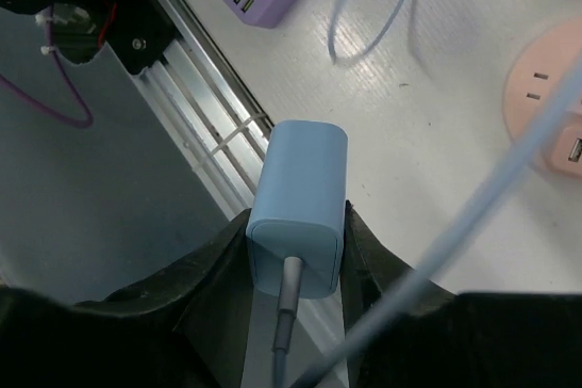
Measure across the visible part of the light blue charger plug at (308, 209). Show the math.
Physical size ≈ 2.6 cm
Opposite edges: (253, 207), (344, 211)
Size in the image = √((344 − 253)² + (211 − 207)²) = 91 px
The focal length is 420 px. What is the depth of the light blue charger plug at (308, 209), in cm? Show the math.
Depth = focal length × physical size ÷ size in the image = 420 × 2.6 ÷ 91 = 12.0 cm
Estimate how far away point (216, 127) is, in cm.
39.3
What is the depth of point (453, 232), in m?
0.32
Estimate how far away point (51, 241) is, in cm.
53.7
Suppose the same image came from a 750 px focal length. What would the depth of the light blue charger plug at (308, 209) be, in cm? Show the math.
Depth = focal length × physical size ÷ size in the image = 750 × 2.6 ÷ 91 = 21.4 cm
